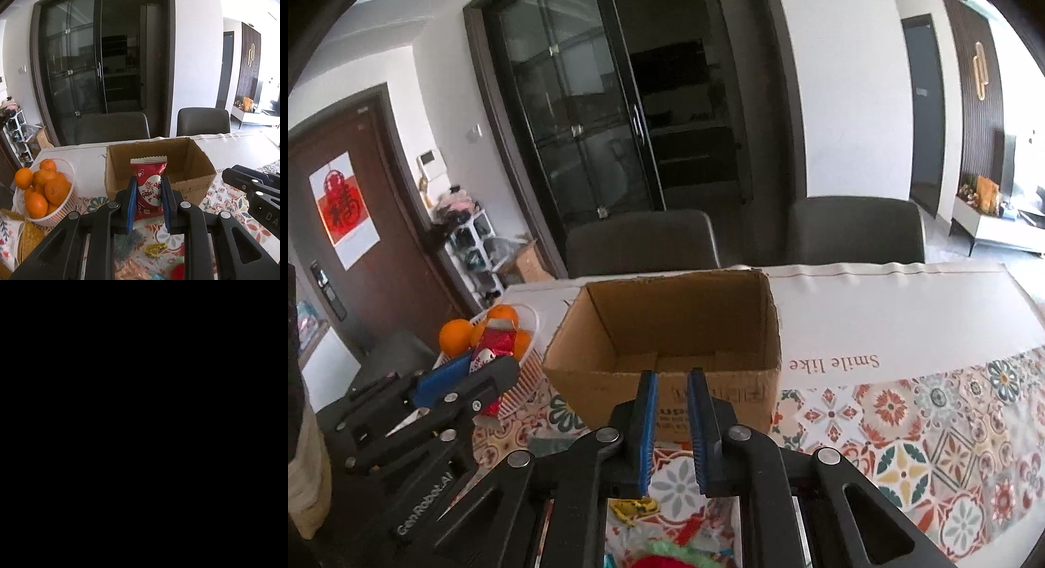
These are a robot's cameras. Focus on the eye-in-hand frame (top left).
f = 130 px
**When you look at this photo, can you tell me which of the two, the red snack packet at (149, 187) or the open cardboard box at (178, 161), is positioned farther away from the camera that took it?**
I'd go with the open cardboard box.

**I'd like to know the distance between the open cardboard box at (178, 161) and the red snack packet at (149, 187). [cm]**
Estimated: 31.3 cm.

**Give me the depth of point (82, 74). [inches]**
The depth is 47.8 in.

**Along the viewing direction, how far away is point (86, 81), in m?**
The depth is 1.264 m.

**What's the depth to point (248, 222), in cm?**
That's 23.8 cm.

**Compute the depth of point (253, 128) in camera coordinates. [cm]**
The depth is 208.1 cm.

